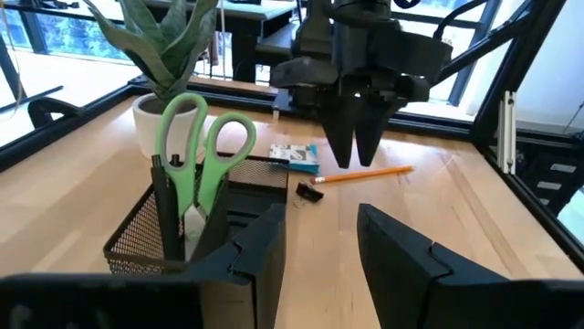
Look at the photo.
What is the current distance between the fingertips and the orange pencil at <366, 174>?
365 millimetres.
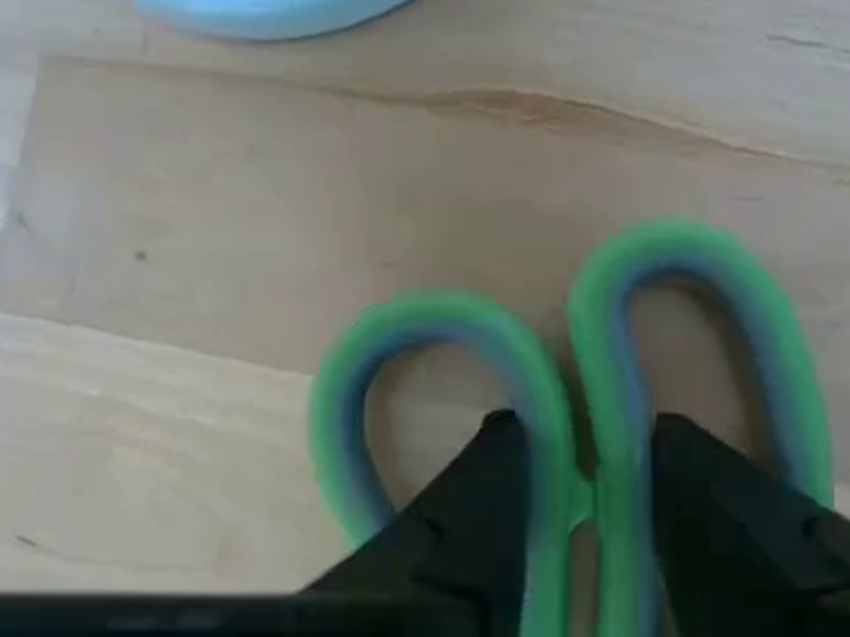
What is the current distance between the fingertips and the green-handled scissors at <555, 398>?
8 millimetres.
